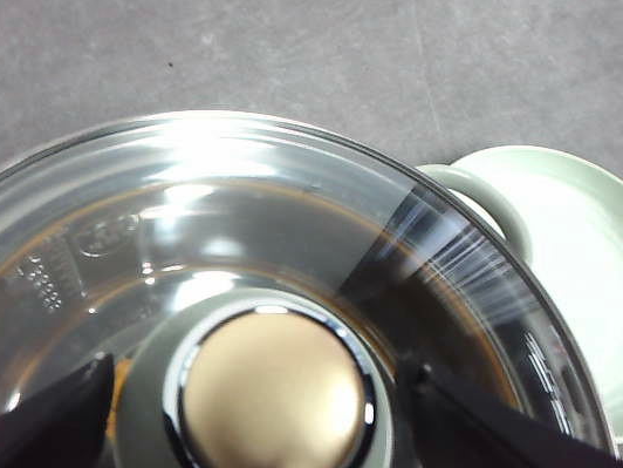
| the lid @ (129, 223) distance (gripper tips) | 10 centimeters |
